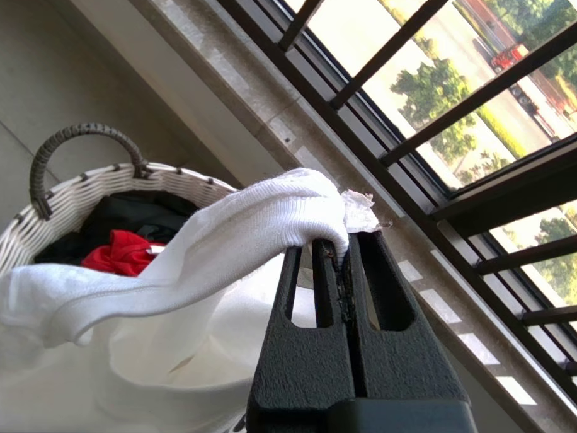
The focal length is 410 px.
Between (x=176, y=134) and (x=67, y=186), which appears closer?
(x=67, y=186)

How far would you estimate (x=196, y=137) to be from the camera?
2.778 feet

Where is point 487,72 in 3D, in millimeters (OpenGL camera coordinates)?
(263, 190, -537)

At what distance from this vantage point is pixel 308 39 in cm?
67.9

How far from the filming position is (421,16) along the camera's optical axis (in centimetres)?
51.1

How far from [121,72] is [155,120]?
4.46 inches

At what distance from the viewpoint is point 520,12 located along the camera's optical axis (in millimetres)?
471

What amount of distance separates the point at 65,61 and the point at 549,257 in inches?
37.68

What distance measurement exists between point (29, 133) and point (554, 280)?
3.210 feet

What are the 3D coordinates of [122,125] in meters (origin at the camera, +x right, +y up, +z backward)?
(-0.342, 0.188, -0.858)

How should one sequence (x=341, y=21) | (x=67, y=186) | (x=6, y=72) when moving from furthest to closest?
(x=6, y=72)
(x=341, y=21)
(x=67, y=186)

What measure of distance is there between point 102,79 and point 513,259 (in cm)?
85.5

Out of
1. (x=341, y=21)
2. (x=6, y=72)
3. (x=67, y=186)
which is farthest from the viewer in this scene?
(x=6, y=72)

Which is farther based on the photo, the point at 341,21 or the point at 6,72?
the point at 6,72

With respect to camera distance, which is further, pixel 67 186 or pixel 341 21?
pixel 341 21

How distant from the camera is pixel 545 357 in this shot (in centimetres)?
71.8

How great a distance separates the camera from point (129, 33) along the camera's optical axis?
2.483 ft

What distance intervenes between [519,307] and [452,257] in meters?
0.149

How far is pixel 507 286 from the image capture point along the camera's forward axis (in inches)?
28.20

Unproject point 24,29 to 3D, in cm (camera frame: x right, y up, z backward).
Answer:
(-52.6, 37.3, -83.1)

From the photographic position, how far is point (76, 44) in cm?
86.6

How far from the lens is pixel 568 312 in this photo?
0.648 m

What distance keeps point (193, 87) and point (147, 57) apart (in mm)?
123
